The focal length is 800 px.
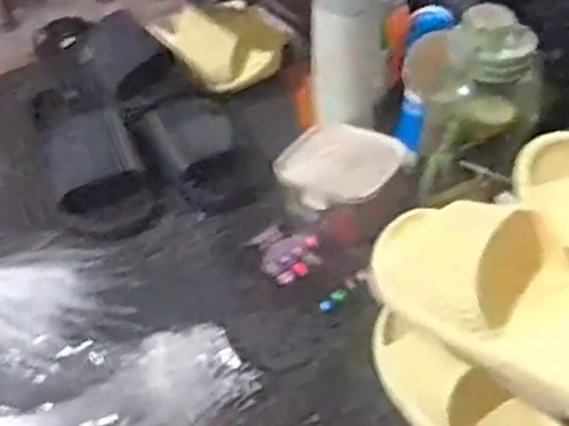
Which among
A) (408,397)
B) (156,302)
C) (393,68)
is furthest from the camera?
(393,68)

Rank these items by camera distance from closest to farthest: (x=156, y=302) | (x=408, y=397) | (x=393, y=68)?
1. (x=408, y=397)
2. (x=156, y=302)
3. (x=393, y=68)

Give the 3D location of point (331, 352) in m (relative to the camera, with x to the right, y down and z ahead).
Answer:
(0.040, 0.120, 0.689)

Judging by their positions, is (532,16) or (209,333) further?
(532,16)

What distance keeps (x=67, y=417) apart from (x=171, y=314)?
0.447 feet

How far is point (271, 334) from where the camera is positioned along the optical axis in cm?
70.7

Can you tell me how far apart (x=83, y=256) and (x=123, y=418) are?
21.4cm

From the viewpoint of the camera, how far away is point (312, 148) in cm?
80.3

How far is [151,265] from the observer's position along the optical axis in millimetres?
773

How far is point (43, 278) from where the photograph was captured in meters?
0.767

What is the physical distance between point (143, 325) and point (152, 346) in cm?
4.6

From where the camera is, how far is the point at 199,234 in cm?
79.8

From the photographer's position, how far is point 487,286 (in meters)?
0.521

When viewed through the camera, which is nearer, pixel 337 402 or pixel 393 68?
pixel 337 402

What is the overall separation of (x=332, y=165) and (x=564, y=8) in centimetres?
26.9

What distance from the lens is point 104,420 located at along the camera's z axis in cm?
62.4

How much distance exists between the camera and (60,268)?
0.776 meters

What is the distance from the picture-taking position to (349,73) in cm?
81.8

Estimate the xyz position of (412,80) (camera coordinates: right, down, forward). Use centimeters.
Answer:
(13.0, -13.5, 81.1)

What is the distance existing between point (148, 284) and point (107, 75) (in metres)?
0.281

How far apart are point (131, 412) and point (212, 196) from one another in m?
0.269

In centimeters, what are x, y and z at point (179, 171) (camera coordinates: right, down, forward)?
(-11.1, -4.4, 83.7)

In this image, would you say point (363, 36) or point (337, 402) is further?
point (363, 36)
